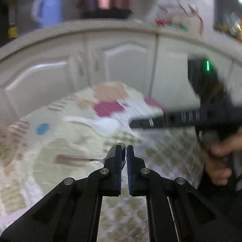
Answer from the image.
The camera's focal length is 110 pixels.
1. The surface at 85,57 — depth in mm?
387 mm or so.
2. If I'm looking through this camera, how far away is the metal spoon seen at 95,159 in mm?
Somewhere near 200 mm.
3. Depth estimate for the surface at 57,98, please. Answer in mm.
Close to 415 mm.
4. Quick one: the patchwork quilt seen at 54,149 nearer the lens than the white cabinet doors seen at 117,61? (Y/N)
Y
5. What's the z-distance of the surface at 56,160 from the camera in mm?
About 192 mm from the camera.
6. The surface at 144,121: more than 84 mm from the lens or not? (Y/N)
Y
